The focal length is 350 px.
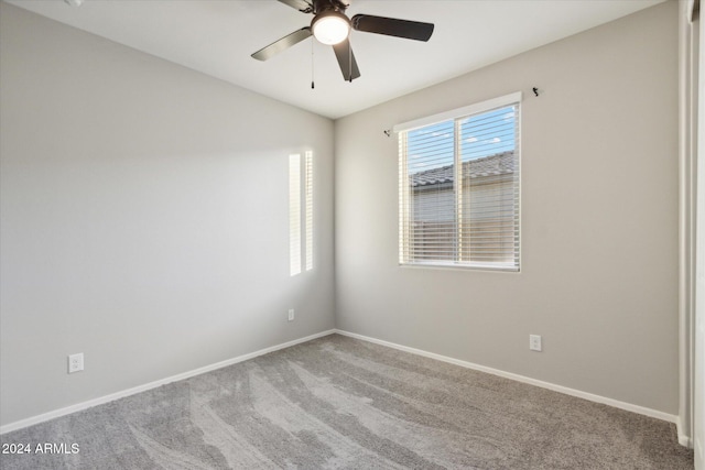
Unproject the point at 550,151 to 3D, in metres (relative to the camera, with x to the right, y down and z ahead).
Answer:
(1.50, -0.63, 2.62)

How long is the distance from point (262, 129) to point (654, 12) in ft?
10.3

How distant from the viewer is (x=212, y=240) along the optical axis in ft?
10.2

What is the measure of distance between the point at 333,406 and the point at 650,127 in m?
2.80

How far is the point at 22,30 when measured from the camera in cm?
218

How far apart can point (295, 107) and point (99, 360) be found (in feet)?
9.57

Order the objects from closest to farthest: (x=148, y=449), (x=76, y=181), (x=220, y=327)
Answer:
(x=148, y=449) → (x=76, y=181) → (x=220, y=327)

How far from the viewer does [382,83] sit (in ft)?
10.7

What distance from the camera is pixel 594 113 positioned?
95.4 inches

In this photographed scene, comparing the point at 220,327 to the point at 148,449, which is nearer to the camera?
the point at 148,449

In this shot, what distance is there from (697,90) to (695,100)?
6 centimetres

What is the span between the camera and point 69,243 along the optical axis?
7.68 feet

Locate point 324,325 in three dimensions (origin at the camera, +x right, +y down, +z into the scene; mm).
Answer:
(-337, 1083, 4145)

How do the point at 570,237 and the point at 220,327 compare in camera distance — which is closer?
the point at 570,237

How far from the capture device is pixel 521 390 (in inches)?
104

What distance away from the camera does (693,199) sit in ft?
6.12

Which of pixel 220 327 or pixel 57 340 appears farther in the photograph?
pixel 220 327

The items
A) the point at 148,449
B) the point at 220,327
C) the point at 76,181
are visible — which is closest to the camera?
the point at 148,449

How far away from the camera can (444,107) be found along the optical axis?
324cm

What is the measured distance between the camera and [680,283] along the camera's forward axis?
2.10 metres

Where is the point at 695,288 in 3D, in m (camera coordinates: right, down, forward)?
(1.78, 0.28, 1.79)

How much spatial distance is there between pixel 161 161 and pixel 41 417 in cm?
192

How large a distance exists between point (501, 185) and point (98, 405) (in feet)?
11.4
